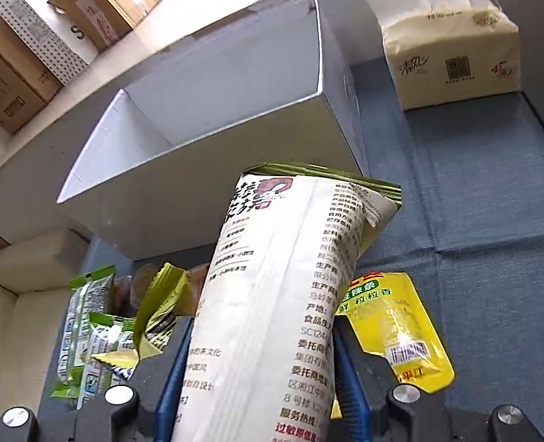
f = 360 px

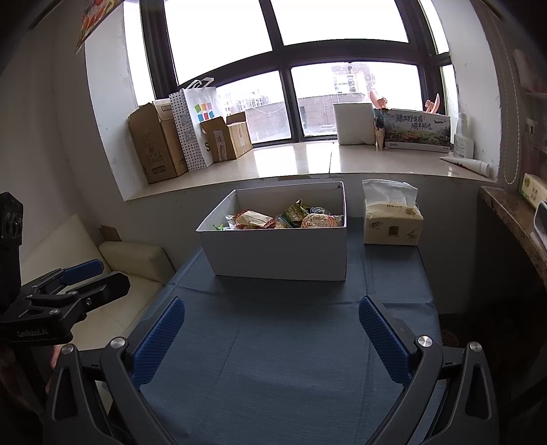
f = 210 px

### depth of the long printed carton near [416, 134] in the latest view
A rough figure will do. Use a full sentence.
The image puts the long printed carton near [416, 134] in the latest view at a depth of 23 in.

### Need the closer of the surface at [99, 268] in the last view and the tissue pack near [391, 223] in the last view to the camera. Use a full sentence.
In the depth comparison of the surface at [99, 268] in the last view and the tissue pack near [391, 223] in the last view, the closer one is the surface at [99, 268] in the last view.

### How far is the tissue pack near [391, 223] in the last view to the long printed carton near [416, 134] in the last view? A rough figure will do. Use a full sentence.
A string stretched from the tissue pack near [391, 223] in the last view to the long printed carton near [416, 134] in the last view would measure 20 in.

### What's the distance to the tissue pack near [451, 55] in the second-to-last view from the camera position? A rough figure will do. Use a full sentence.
Measured from the camera, the tissue pack near [451, 55] in the second-to-last view is 11 in away.

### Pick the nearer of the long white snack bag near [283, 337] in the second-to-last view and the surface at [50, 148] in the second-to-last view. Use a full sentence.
Checking the long white snack bag near [283, 337] in the second-to-last view against the surface at [50, 148] in the second-to-last view, the one with less depth is the long white snack bag near [283, 337] in the second-to-last view.

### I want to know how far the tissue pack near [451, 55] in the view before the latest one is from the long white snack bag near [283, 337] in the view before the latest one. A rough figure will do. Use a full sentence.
The real-world distance between the tissue pack near [451, 55] in the view before the latest one and the long white snack bag near [283, 337] in the view before the latest one is approximately 13 in.

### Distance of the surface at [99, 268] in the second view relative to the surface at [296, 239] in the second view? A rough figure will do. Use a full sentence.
As the crow flies, the surface at [296, 239] in the second view to the surface at [99, 268] in the second view is 12 in.

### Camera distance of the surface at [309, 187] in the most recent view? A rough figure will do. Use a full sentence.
From where the picture was taken, the surface at [309, 187] in the most recent view is about 20 in away.

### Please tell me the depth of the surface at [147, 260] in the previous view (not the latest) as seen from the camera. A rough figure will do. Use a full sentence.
The surface at [147, 260] in the previous view (not the latest) sits 16 in from the camera.

